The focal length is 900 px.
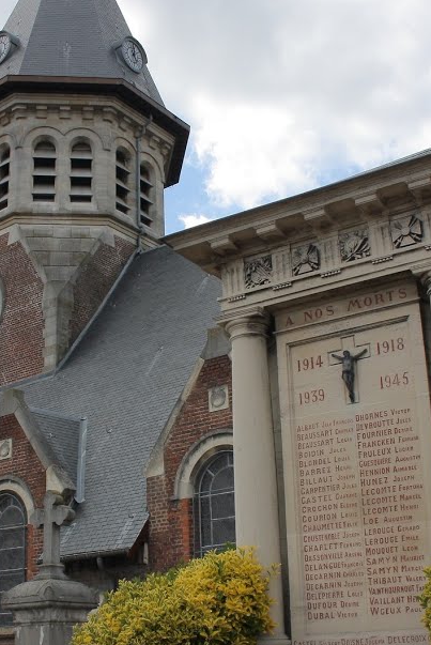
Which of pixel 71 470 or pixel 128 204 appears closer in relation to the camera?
pixel 71 470

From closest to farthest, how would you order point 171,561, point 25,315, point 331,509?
point 331,509, point 171,561, point 25,315

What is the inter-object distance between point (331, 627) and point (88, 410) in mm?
13069

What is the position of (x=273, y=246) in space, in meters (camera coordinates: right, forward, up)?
(0.54, 8.41, 0.70)

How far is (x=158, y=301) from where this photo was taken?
73.2 feet

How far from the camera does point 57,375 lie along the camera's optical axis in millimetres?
22052

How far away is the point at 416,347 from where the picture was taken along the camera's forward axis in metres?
7.52

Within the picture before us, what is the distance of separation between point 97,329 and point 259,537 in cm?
1601

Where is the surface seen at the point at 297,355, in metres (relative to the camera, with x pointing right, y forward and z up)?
(0.75, 8.22, -0.30)

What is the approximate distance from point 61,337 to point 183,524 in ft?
28.3

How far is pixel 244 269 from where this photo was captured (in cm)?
857

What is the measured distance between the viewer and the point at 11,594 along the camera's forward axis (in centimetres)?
1330

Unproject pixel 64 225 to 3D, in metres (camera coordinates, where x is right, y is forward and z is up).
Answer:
(-4.30, 25.85, 2.77)

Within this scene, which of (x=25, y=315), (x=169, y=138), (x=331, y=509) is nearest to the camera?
(x=331, y=509)

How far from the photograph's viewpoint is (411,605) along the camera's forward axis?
694cm

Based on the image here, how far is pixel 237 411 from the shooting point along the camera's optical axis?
323 inches

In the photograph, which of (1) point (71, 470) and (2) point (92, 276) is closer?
(1) point (71, 470)

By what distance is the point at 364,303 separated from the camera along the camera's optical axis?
793cm

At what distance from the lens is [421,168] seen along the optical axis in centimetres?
747

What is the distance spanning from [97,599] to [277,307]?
7.06 m

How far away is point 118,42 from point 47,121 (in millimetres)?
3944

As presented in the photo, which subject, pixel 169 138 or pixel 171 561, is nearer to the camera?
pixel 171 561

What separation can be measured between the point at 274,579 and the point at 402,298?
2617 mm
